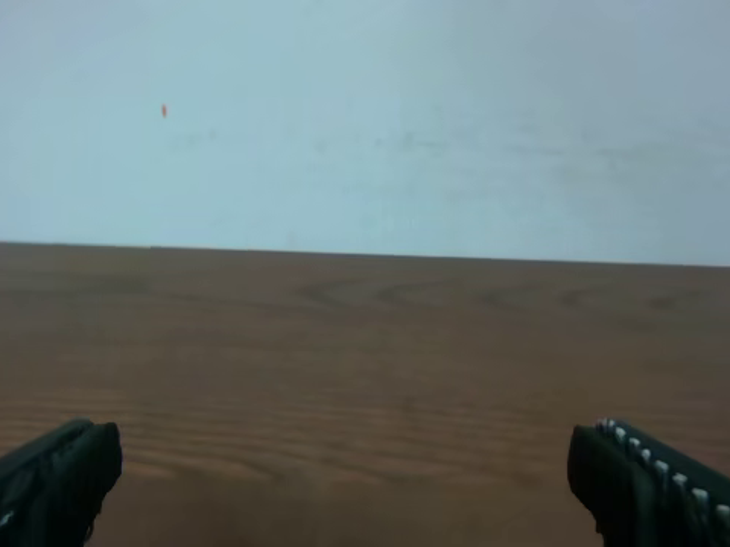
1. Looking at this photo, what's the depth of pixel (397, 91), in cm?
The depth is 55 centimetres.
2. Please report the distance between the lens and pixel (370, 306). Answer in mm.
Close to 520 millimetres.
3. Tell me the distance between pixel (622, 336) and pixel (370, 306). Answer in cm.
Close to 25 centimetres.
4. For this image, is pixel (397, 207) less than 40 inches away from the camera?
Yes.
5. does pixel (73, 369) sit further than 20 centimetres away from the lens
Yes.
